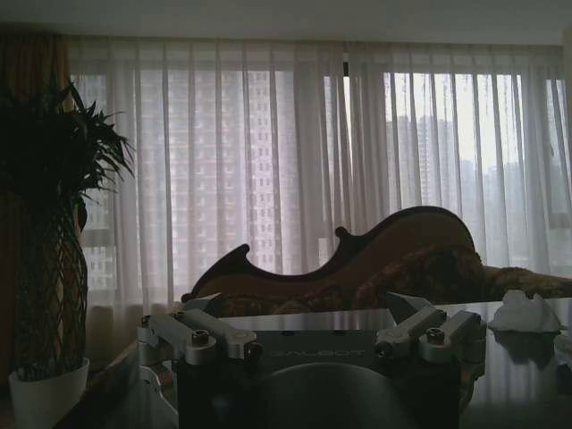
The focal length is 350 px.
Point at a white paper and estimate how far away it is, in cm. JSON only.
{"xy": [523, 313], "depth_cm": 56.6}
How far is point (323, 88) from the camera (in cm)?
260.8
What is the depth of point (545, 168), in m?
2.775
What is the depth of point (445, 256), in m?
1.760
